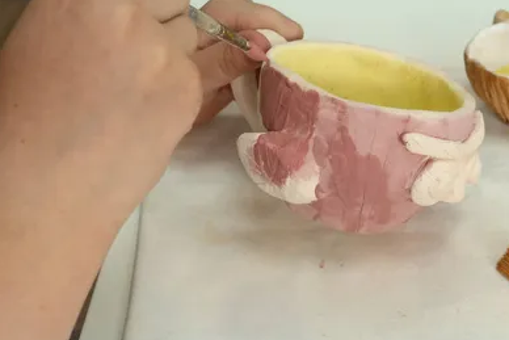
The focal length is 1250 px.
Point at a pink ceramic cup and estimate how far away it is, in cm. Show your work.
Position in the image: (356, 134)
Edges: (240, 108), (479, 163)
Apparent size = √((479 − 240)² + (163 − 108)²) = 245 px
Real size ≈ 12.2 cm
Depth = focal length × real size ÷ apparent size = 1250 × 12.2 ÷ 245 = 62.2 cm
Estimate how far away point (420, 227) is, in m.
0.663
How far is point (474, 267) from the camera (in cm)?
63.6
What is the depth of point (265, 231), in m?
0.663
